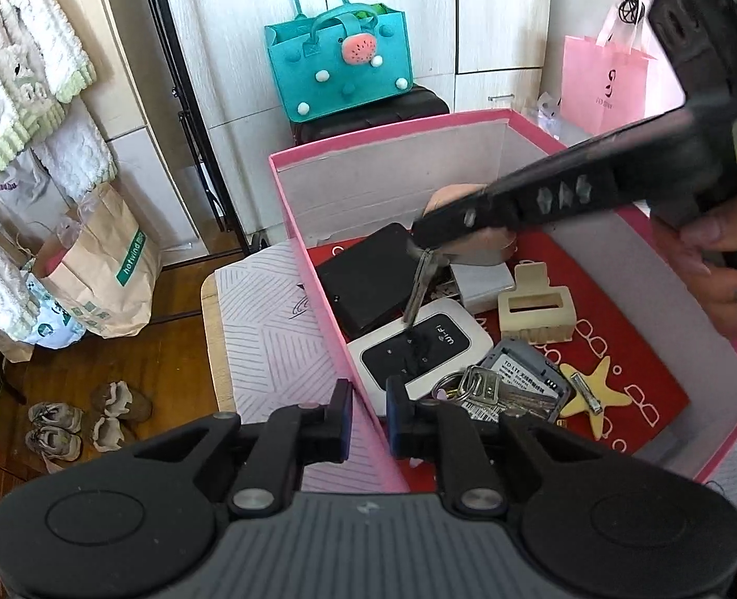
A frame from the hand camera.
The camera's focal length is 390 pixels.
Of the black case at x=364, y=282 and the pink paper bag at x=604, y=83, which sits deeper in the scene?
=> the pink paper bag
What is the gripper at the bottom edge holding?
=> It doesn't appear to be holding anything.
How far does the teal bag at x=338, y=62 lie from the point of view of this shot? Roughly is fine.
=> 69 centimetres
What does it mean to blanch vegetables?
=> Boil briefly, then cool quickly
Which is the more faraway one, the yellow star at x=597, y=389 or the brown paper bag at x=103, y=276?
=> the brown paper bag
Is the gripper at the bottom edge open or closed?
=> Slightly open
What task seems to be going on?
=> Handling small items in a box
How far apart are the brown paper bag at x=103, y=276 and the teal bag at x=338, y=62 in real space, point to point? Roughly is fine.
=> 73 centimetres
